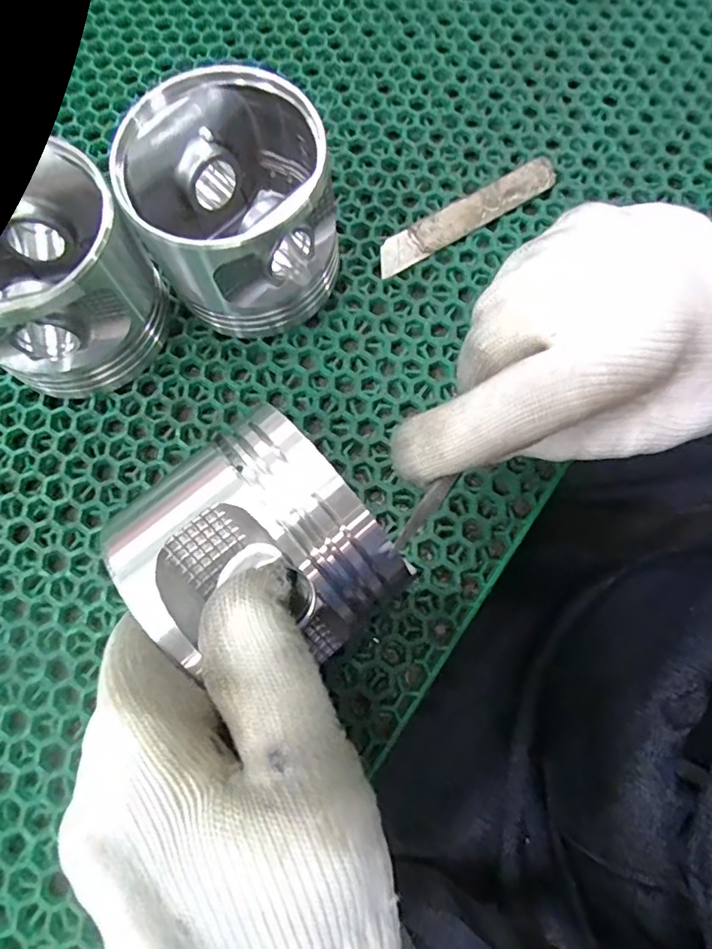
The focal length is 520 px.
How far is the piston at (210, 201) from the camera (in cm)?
22.0
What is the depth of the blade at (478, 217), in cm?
25.8
